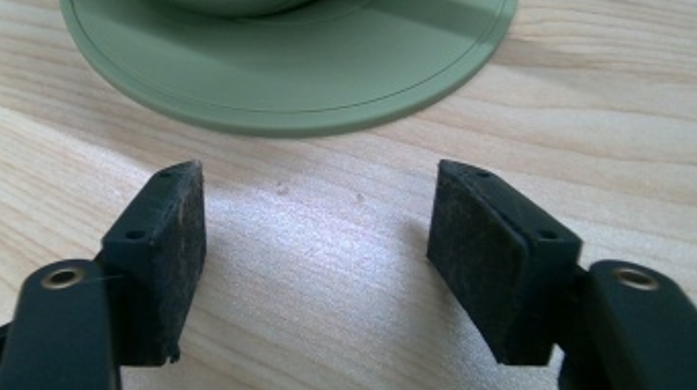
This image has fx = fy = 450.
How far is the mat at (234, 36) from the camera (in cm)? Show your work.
Actual span ~ 13.7 cm
Endpoints: (74, 39), (504, 33)
Span in pixels = sqrt((504 - 74)**2 + (39 - 33)**2) = 430 px
Depth = focal length * actual span / span in pixels = 450 * 13.7 / 430 = 14.3 cm
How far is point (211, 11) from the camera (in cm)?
13.8
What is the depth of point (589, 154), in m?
0.122
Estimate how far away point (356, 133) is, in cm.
12.6
